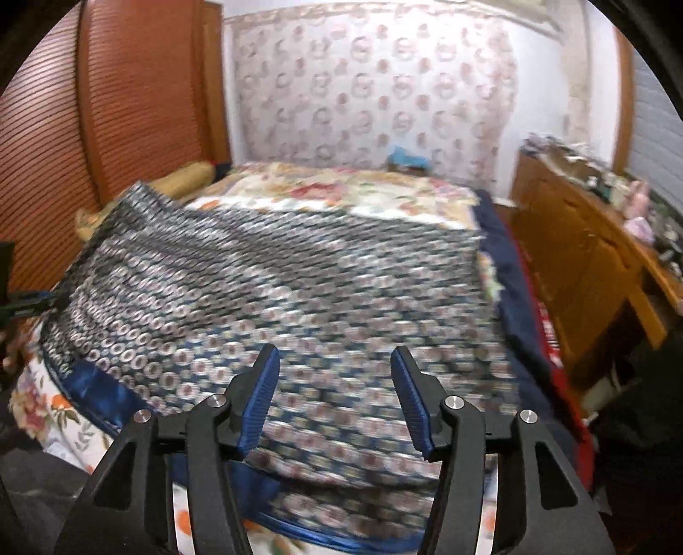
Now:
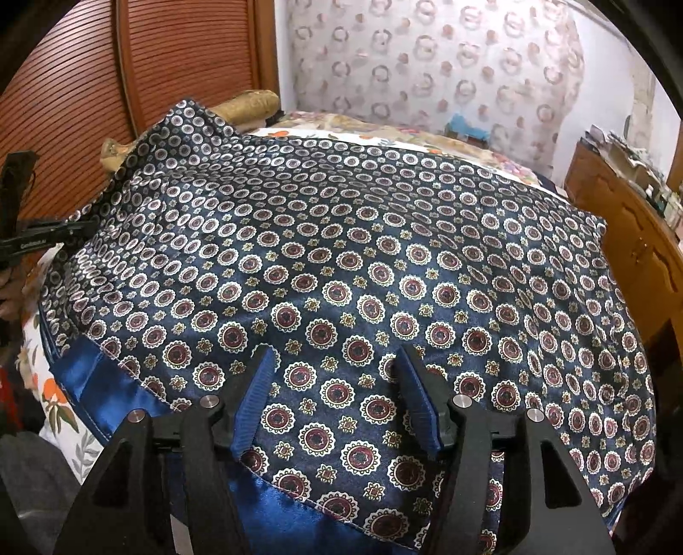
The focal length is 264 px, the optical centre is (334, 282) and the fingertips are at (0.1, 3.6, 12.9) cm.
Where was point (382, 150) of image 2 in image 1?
[281, 214]
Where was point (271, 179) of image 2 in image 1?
[200, 248]
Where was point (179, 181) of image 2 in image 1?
[137, 252]
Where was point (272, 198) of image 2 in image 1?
[199, 264]
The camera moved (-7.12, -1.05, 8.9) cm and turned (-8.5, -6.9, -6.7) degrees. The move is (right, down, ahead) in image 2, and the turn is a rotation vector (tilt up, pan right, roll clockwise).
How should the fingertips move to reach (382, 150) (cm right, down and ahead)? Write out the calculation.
Same point in image 1: (281, 214)
Lens distortion: too large to triangulate
Estimated depth ≈ 26.7 cm
Right of the camera ≈ 5.4 cm
Down from the camera ≈ -15.0 cm
Offset = (right, down, depth) - fingertips = (5.4, -15.0, 26.7) - (0.1, 3.6, 12.9) = (5.3, -18.6, 13.8) cm
Would the fingertips close on that exact spot? no
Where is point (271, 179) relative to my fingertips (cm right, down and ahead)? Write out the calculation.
Same point in image 1: (200, 248)
Lens distortion: too large to triangulate
Estimated depth ≈ 24.2 cm
Right of the camera ≈ -6.2 cm
Down from the camera ≈ -10.3 cm
Offset = (right, down, depth) - fingertips = (-6.2, -10.3, 24.2) - (0.1, 3.6, 12.9) = (-6.3, -13.9, 11.3) cm
Would the fingertips close on that exact spot? no
